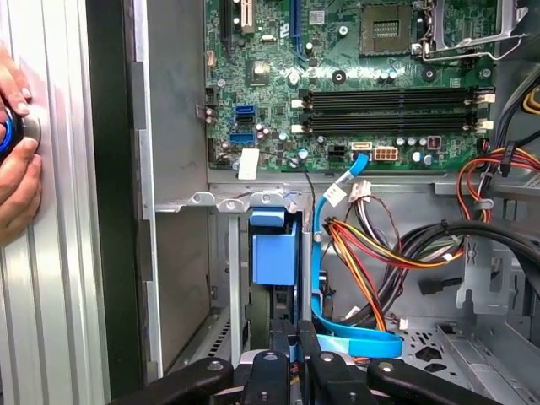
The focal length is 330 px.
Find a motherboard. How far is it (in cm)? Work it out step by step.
Position in the image: (317, 83)
Opposite edges: (206, 86), (491, 86)
Apparent span = 491 - 206 = 285 px
Physical span ≈ 24.5 cm
Depth = focal length × physical span / apparent span = 330 × 24.5 / 285 = 28.4 cm
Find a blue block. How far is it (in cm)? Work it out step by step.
Position in the image: (274, 252)
Opposite edges: (252, 251), (297, 253)
Apparent span = √((297 - 252)² + (253 - 251)²) = 45 px
Physical span ≈ 2.3 cm
Depth = focal length × physical span / apparent span = 330 × 2.3 / 45 = 16.9 cm
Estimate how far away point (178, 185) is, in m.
0.262
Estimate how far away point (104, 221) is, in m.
0.165
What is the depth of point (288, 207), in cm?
17.1
